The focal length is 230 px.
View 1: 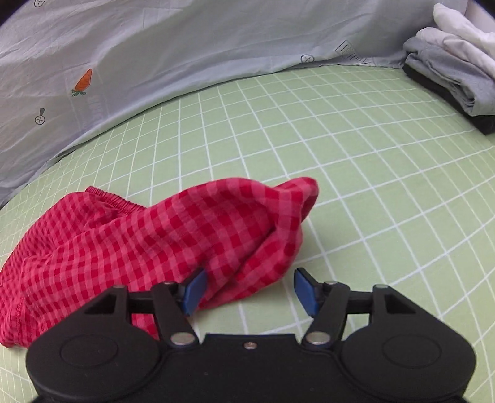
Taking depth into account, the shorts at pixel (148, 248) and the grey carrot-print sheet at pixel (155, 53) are 36.6cm apart.
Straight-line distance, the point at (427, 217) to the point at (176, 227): 21.7cm.
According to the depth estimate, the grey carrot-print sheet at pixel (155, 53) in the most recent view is 31.3cm from the camera.
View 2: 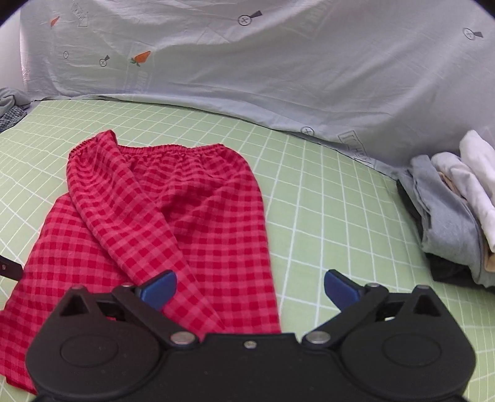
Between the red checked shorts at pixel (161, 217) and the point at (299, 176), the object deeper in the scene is the point at (299, 176).
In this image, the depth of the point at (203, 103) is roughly 46.7cm.
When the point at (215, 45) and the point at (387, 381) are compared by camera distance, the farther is the point at (215, 45).
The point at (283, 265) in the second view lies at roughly 23.5cm from the camera.
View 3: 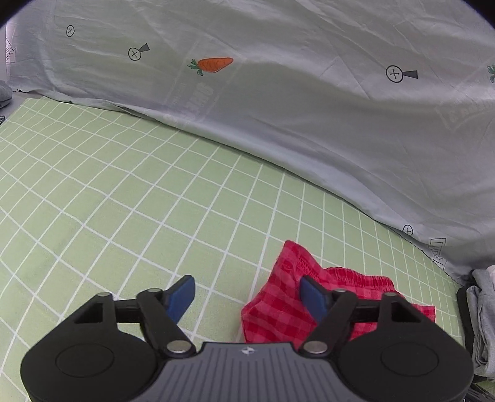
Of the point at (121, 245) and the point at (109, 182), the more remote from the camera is the point at (109, 182).
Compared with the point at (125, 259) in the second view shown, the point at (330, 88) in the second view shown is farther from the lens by 23.0cm.
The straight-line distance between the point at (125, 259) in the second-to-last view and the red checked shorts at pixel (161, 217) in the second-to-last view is 5.6cm.
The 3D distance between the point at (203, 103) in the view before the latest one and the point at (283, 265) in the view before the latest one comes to 40.8cm.
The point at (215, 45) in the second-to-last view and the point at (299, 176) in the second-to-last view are 33.0cm apart.
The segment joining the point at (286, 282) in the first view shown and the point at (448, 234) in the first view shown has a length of 16.3cm.
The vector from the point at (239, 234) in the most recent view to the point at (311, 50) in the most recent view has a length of 25.9cm.
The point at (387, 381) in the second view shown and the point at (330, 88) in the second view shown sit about 47.5cm from each other.
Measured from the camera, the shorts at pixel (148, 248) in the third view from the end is 15.9cm away.
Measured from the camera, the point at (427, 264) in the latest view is 35.9cm away.
